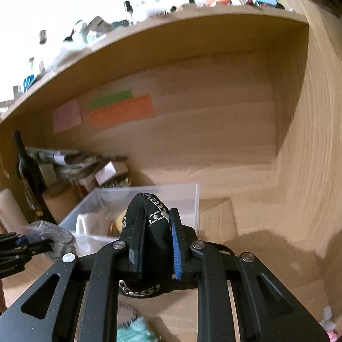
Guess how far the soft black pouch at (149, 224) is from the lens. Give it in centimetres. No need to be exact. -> 10 centimetres
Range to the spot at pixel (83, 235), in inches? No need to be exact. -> 9 inches
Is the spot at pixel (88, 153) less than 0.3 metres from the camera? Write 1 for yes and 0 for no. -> 0
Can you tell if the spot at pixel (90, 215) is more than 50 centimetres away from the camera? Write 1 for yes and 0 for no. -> 0
